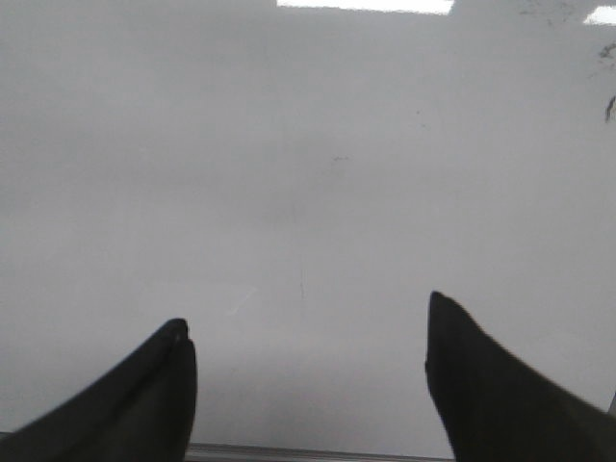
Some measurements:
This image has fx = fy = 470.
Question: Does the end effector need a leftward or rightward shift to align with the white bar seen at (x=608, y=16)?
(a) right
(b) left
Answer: (a)

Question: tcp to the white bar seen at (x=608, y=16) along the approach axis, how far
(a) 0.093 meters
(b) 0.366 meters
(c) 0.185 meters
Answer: (c)

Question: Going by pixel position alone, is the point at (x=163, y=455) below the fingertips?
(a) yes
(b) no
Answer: (a)

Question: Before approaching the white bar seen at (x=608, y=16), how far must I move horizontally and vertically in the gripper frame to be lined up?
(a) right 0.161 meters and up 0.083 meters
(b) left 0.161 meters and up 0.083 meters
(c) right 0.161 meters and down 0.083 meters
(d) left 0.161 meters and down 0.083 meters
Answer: (a)

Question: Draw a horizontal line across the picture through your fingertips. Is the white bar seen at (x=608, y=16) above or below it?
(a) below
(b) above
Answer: (b)

